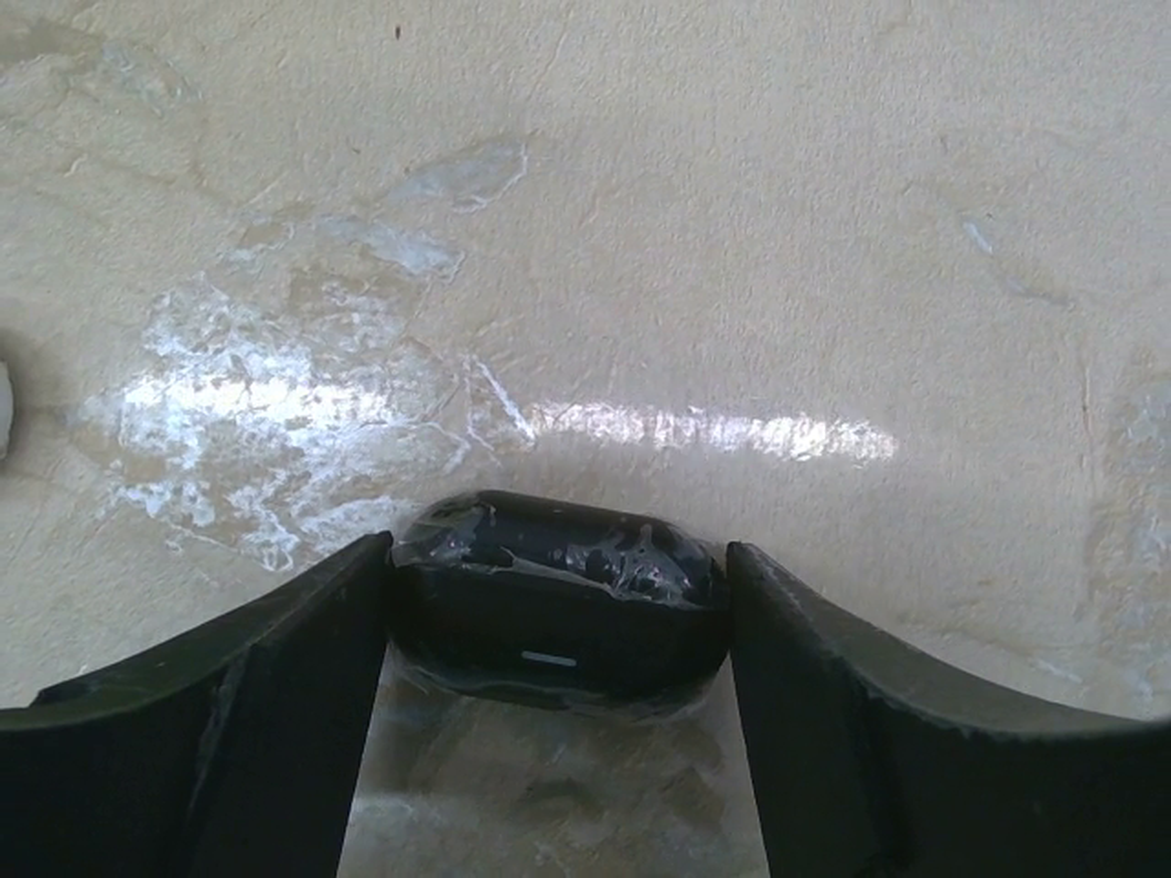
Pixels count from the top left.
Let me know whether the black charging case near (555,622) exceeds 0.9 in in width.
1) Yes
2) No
1)
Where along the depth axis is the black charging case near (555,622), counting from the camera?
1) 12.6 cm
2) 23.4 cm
1)
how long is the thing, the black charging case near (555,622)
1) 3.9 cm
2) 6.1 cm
2)
